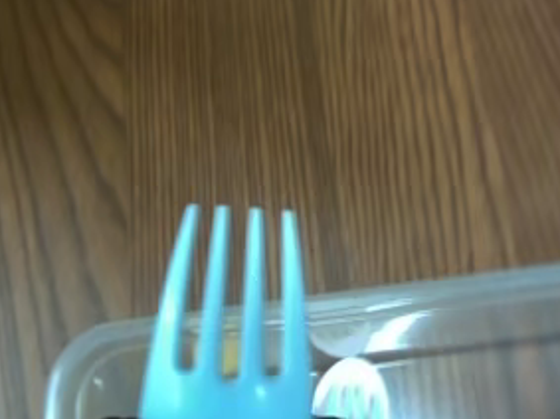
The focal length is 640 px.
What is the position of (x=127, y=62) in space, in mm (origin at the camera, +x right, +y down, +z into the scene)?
(-73, -70, 299)

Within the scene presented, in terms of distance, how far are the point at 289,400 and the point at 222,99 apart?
0.728ft

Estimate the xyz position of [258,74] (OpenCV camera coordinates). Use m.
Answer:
(-0.011, -0.063, 0.301)

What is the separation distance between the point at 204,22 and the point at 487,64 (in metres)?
0.134

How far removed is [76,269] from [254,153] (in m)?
0.093

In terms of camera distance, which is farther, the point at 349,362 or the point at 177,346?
the point at 349,362

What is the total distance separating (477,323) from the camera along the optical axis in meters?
0.270

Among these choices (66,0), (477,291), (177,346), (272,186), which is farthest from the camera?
(66,0)

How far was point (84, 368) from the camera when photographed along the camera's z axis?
0.528 feet

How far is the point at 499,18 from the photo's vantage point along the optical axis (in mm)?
319

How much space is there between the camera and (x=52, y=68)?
296 mm

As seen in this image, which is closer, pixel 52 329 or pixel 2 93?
pixel 52 329

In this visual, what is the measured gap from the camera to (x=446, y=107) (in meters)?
0.301

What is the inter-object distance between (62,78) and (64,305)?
108 millimetres

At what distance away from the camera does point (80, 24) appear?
0.304 meters

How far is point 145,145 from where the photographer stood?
0.939ft

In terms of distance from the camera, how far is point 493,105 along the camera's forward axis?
0.994 feet

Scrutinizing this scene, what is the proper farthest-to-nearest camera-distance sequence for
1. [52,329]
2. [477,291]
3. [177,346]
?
1. [52,329]
2. [477,291]
3. [177,346]

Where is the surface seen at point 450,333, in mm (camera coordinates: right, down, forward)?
(68, 50, 268)

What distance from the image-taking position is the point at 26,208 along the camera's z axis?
27.3 cm

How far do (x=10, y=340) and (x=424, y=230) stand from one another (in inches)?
7.09

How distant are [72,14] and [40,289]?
5.36 inches
